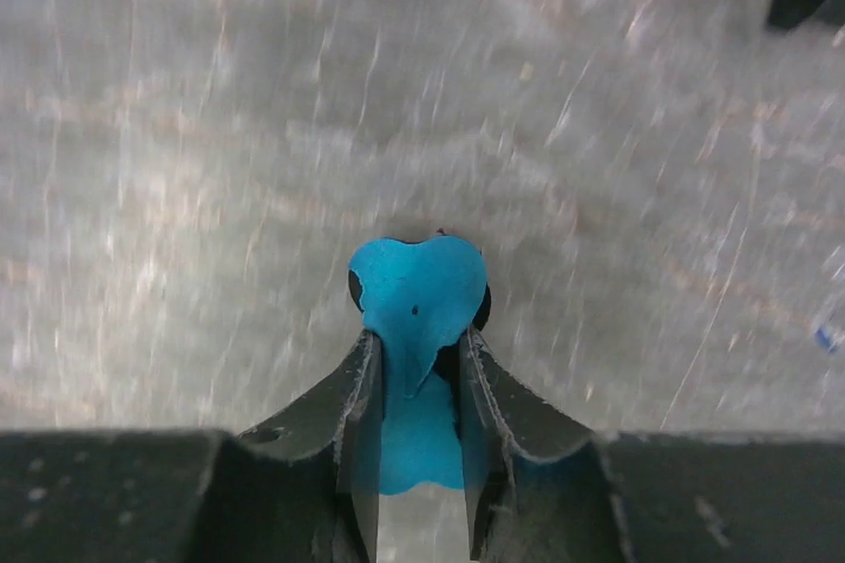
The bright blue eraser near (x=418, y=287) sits 21 mm from the gripper's fingertips.
